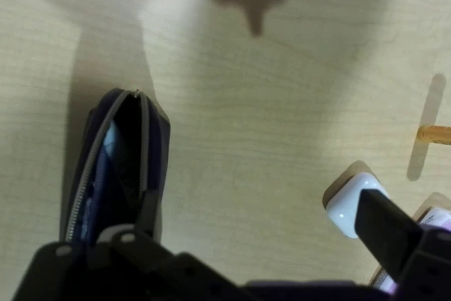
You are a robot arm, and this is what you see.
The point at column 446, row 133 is 3 cm above the table.
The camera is 29 cm above the table.
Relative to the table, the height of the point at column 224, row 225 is 0 cm.
